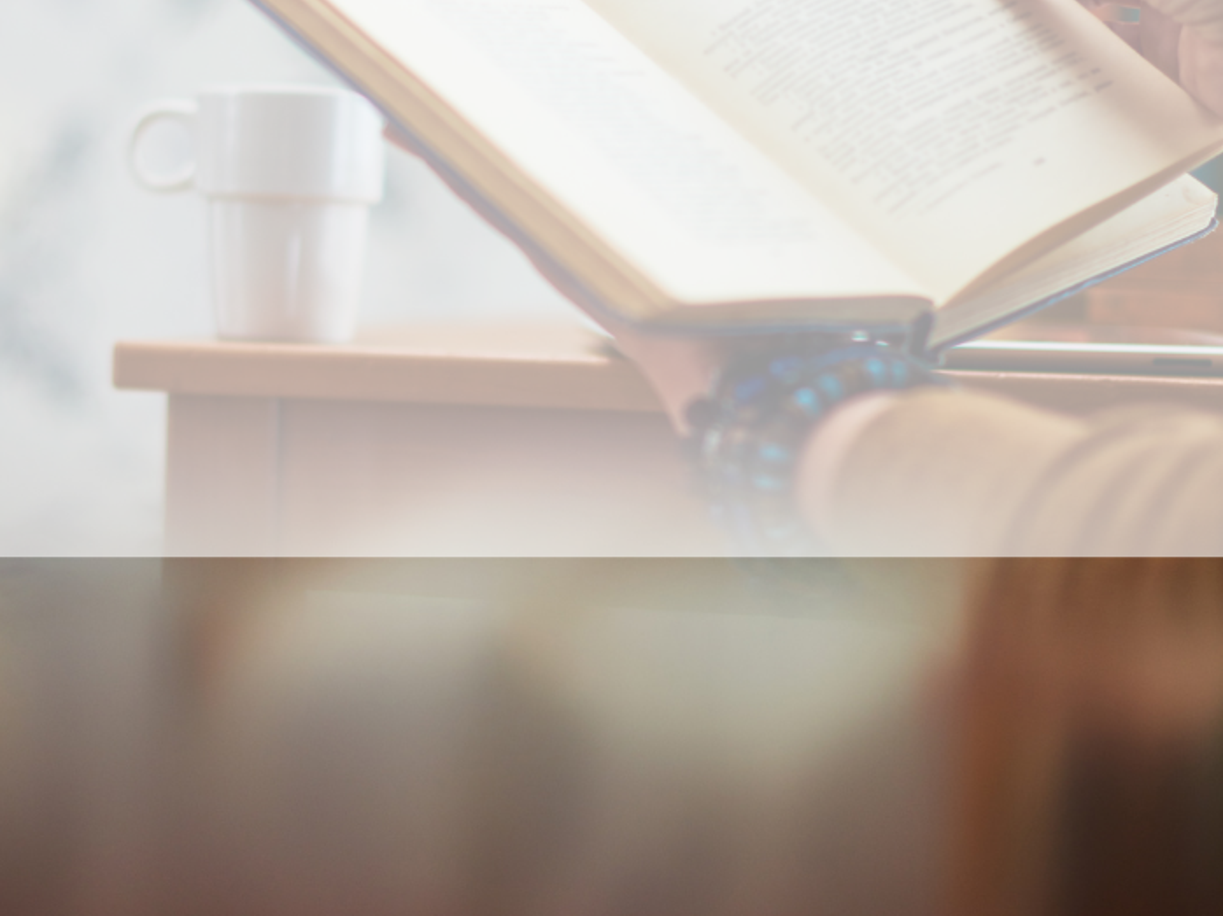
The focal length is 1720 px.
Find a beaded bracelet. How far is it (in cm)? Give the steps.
Position in the image: (778, 431)
Endpoints: (715, 517), (859, 333)
Apparent size = √((859 − 715)² + (517 − 333)²) = 234 px
Physical size ≈ 6.2 cm
Distance = focal length × physical size / apparent size = 1720 × 6.2 / 234 = 45.6 cm
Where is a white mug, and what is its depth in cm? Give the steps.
Position in the image: (279, 204)
Endpoints: (251, 88), (314, 340)
Apparent size = √((314 − 251)² + (340 − 88)²) = 260 px
Physical size ≈ 8.6 cm
Distance = focal length × physical size / apparent size = 1720 × 8.6 / 260 = 56.9 cm
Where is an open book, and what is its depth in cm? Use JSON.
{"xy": [749, 76], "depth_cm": 47.8}
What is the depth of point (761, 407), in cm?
45.6
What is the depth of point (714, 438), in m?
0.467
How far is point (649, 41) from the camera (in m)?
0.485
